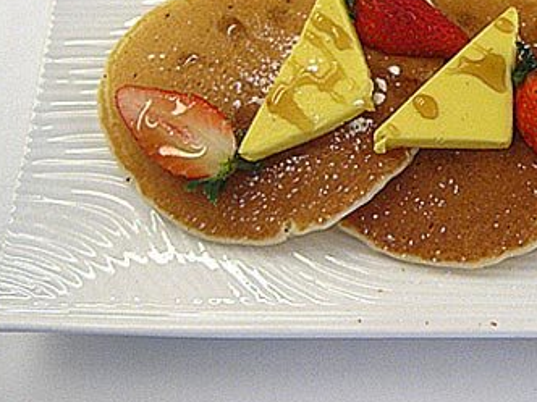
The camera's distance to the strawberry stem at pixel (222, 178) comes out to 51.1 centimetres.
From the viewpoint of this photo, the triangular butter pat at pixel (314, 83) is 52.1 centimetres away.
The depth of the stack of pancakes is 51.4 centimetres.
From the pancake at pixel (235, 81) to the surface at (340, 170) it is 6.0 centimetres.
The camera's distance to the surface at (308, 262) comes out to 51.4 centimetres.
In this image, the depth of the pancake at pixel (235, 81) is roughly 53.6 centimetres.
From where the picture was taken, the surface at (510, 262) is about 51.3 centimetres away.
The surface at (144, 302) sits 50.5 centimetres from the camera.
